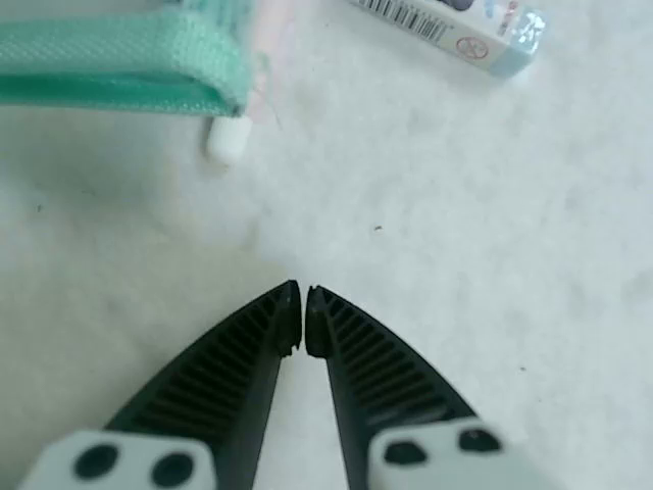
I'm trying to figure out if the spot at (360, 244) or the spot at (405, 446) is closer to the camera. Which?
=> The spot at (405, 446)
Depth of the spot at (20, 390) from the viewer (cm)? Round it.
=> Around 15 centimeters
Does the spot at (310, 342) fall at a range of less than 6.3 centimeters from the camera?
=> No
